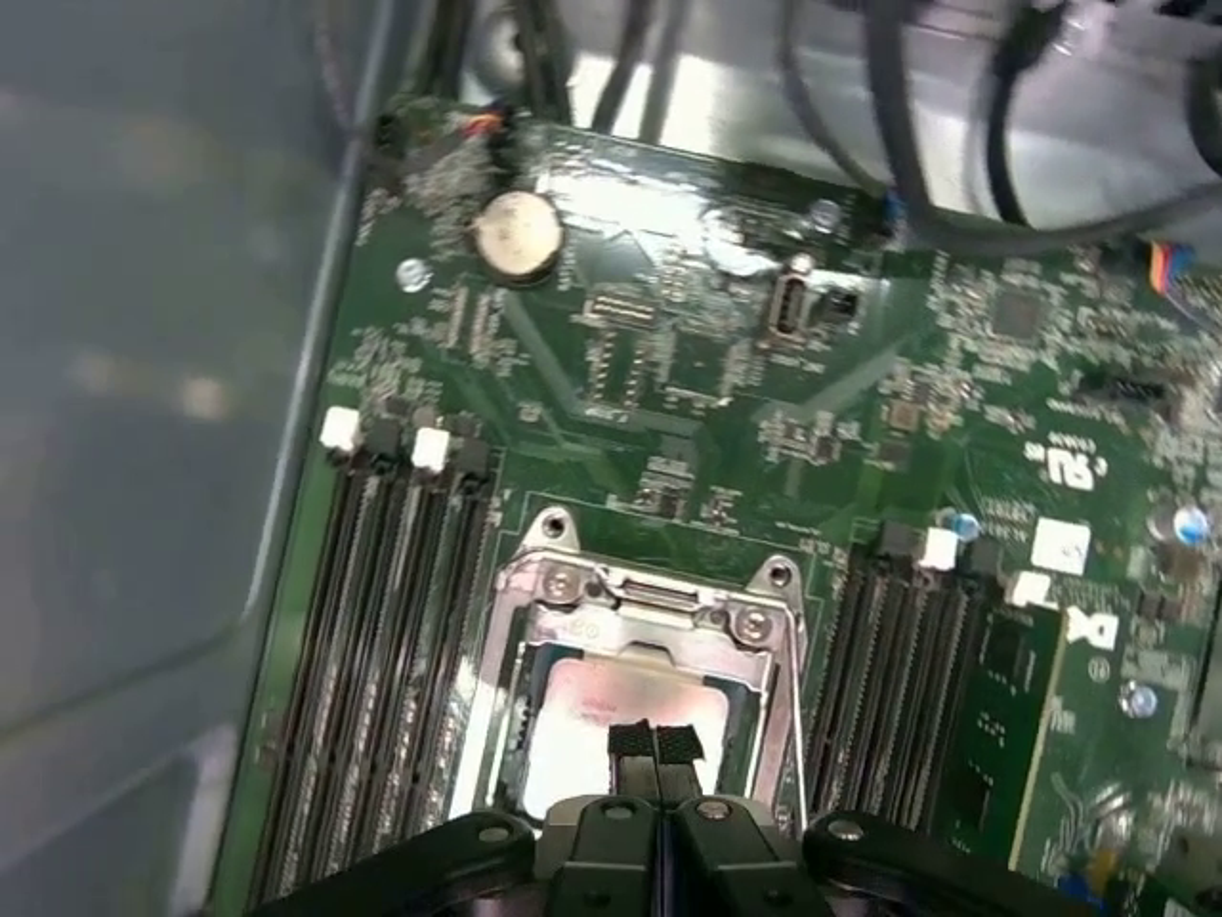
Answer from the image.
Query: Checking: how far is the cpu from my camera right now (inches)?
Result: 6.9
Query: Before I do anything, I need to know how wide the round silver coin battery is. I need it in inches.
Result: 0.8
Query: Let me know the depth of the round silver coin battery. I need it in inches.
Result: 7.0
